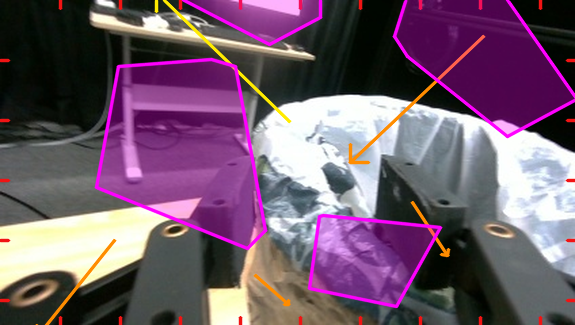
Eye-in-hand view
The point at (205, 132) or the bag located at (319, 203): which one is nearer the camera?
the bag located at (319, 203)
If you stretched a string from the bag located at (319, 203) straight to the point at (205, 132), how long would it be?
7.0 feet
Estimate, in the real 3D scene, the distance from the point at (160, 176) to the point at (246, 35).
2.8 feet
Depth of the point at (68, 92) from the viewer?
5.5 feet
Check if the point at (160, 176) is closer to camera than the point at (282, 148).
no
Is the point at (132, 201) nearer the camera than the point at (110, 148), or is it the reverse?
the point at (132, 201)
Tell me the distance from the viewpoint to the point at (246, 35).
5.0 feet
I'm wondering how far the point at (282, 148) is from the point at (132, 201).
4.7 feet
